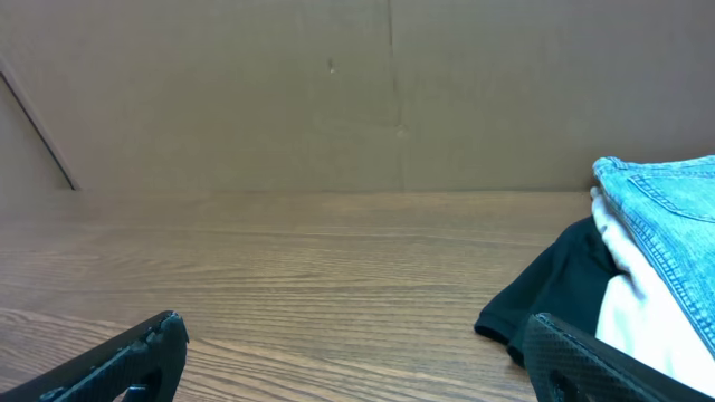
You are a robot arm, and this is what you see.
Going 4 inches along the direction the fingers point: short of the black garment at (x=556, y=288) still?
yes
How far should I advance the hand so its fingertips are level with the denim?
The denim is 11.0 inches ahead.
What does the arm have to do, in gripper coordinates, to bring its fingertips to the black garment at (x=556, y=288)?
You'd move 7.6 inches right, 5.9 inches down and 8.2 inches forward.
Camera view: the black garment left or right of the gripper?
Right, no doubt.
